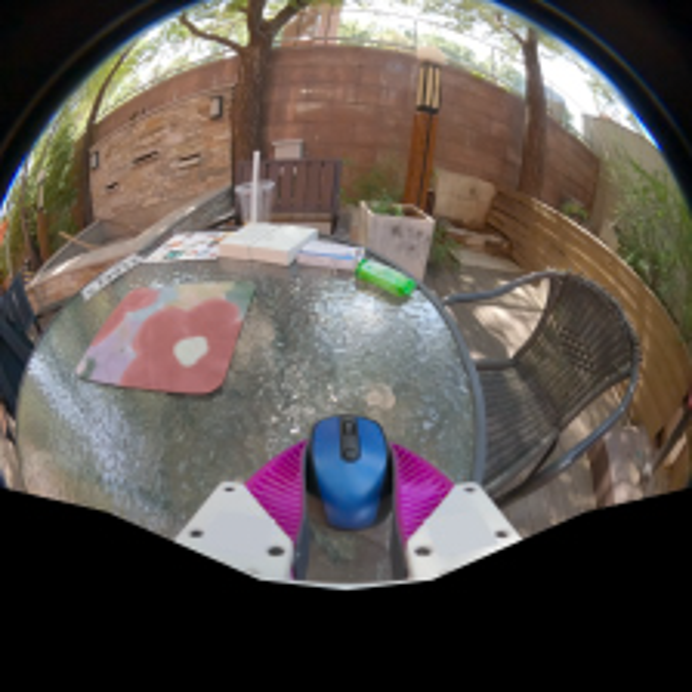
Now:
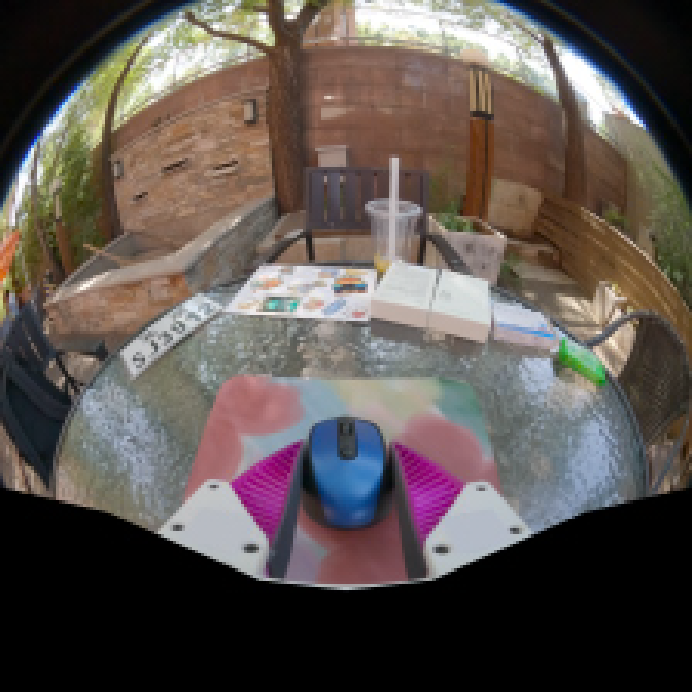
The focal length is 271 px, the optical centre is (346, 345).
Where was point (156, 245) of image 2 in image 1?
[122, 233]
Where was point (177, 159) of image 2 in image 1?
[147, 151]
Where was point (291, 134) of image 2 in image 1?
[251, 128]
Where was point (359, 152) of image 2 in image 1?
[314, 146]
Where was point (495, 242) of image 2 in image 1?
[423, 225]
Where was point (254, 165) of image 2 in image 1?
[215, 157]
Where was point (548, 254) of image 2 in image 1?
[496, 244]
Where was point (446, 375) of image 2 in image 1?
[244, 281]
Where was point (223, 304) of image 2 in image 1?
[144, 258]
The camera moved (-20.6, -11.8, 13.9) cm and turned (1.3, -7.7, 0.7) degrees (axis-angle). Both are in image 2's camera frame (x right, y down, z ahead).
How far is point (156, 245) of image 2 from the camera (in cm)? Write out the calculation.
Same point in image 1: (122, 233)
Lens distortion: too large to triangulate
Depth: about 283.6 cm
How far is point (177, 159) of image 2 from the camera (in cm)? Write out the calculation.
Same point in image 1: (147, 151)
Lens distortion: too large to triangulate
Depth: about 209.6 cm
